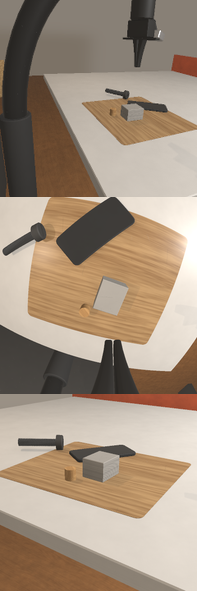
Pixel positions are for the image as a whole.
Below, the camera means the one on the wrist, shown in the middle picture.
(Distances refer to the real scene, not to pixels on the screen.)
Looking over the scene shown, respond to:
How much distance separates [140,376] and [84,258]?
1.872 meters

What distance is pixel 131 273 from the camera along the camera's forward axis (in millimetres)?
248

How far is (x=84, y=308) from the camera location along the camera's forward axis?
25.2 centimetres

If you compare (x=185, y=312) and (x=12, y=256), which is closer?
(x=12, y=256)

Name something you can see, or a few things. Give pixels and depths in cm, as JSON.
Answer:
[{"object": "block", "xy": [110, 296], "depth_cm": 22.3}, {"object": "cylinder", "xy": [85, 310], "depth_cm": 25.3}, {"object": "phone", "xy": [94, 230], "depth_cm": 21.7}, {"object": "bolt", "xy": [36, 233], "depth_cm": 19.6}]

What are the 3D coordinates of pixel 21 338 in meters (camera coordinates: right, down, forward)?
(-0.474, 0.260, 0.638)

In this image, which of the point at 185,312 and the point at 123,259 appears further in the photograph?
the point at 185,312

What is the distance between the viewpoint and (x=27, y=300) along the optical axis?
0.280 meters

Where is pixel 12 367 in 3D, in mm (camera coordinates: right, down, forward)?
(-427, 346, 438)

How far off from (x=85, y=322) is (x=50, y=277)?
0.127m

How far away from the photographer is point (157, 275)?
24.6 cm

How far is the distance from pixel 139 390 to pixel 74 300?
224.1 centimetres

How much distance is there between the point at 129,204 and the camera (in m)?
0.202

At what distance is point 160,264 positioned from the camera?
0.779 ft

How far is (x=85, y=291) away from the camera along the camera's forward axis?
0.868 feet

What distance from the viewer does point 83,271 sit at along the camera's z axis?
0.824ft

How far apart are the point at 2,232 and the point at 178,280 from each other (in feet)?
1.473
